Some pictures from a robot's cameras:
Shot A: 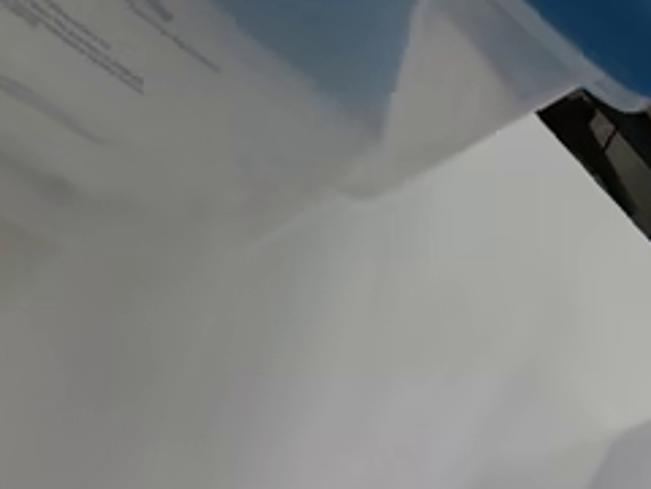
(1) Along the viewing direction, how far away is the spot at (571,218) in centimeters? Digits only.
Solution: 54.5
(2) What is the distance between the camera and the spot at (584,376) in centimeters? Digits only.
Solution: 46.6
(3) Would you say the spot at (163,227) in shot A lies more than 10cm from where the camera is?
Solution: Yes.
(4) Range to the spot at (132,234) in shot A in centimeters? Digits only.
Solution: 32.0
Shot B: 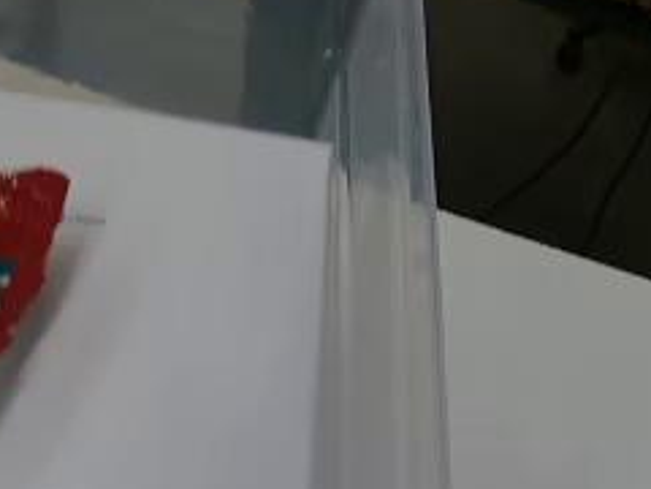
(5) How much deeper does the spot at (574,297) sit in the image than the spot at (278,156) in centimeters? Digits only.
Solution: 16.9
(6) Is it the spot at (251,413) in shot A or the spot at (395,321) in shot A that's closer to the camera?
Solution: spot at (251,413) in shot A
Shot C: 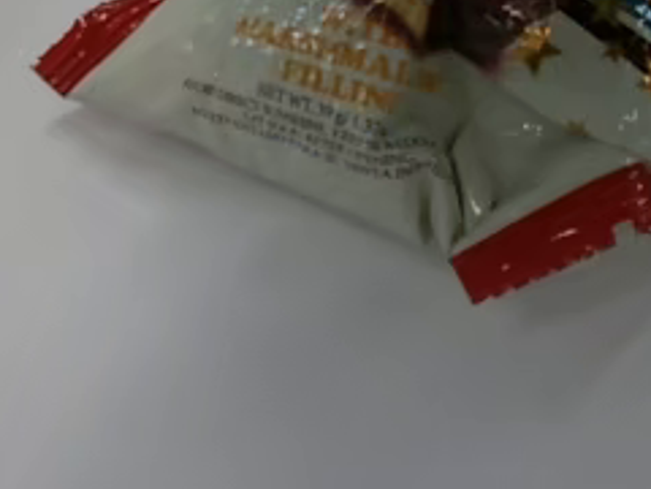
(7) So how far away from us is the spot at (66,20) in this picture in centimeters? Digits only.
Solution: 38.5
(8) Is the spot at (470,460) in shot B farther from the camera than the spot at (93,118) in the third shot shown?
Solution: Yes.
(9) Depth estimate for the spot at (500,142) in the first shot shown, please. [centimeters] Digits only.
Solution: 53.6
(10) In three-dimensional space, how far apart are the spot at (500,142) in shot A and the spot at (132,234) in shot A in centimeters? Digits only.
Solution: 29.4
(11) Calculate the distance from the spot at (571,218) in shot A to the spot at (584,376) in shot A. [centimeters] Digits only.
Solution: 12.1
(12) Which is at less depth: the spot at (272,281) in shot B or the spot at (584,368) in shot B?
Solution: spot at (272,281) in shot B
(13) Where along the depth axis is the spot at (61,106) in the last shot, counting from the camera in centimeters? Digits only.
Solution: 35.7
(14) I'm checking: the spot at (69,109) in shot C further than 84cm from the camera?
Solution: No.
